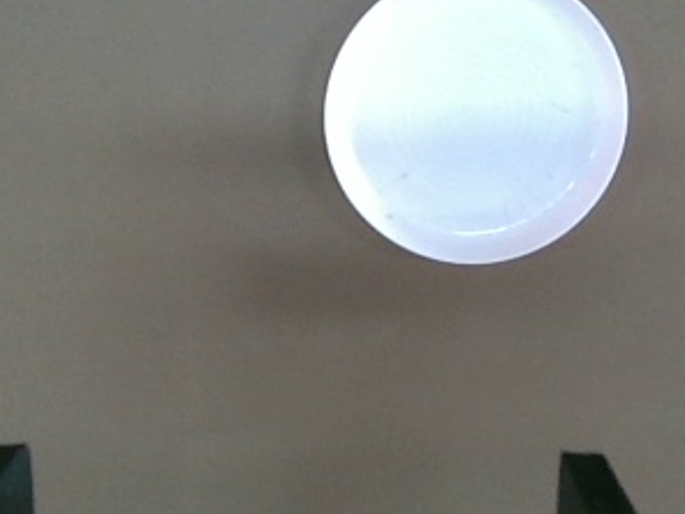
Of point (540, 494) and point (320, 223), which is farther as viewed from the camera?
point (540, 494)

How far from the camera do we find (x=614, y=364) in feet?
1.976

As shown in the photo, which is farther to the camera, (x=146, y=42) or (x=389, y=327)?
(x=389, y=327)

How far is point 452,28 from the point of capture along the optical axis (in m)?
0.532

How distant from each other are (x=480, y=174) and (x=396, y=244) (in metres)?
0.068

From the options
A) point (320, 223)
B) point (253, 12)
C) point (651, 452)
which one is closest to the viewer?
point (253, 12)

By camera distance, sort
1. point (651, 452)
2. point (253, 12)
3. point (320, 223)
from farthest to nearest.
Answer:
1. point (651, 452)
2. point (320, 223)
3. point (253, 12)

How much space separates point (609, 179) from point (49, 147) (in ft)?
1.147

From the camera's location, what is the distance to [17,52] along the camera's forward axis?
545 mm

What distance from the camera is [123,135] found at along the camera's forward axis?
56.0cm

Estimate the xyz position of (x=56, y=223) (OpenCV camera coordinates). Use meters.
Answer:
(-0.182, -0.022, 0.577)

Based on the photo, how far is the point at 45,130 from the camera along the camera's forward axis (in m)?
0.559

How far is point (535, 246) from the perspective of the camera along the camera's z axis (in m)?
0.562

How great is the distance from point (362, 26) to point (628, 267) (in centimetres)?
23.4

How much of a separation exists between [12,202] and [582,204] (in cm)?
35.9

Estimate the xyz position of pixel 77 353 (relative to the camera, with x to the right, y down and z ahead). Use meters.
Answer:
(-0.174, 0.062, 0.603)

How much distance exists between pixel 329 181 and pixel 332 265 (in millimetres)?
55

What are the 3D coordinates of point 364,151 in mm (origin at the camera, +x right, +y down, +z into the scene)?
(14, -66, 554)

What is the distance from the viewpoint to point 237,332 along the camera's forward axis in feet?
1.962

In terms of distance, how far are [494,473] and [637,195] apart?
0.694ft

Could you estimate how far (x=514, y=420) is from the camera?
2.017 ft

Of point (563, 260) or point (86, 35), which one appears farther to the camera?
point (563, 260)

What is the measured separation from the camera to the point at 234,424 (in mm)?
618
